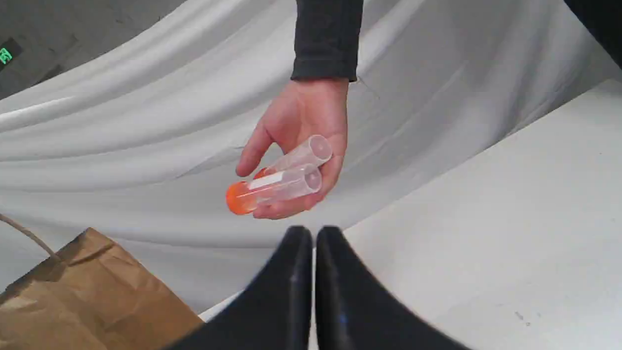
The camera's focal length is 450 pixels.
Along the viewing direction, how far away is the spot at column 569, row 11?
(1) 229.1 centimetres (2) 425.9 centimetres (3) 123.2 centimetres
(3) 123.2 centimetres
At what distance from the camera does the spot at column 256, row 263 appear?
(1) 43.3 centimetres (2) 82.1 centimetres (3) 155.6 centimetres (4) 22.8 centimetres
(3) 155.6 centimetres
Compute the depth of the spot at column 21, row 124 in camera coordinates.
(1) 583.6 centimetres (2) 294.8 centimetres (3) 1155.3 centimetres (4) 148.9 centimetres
(4) 148.9 centimetres
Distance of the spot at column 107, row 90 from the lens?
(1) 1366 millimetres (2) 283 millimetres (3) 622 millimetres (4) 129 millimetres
(1) 1366 millimetres
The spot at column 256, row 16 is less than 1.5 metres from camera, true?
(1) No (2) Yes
(2) Yes
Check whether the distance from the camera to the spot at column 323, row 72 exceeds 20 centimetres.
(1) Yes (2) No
(1) Yes
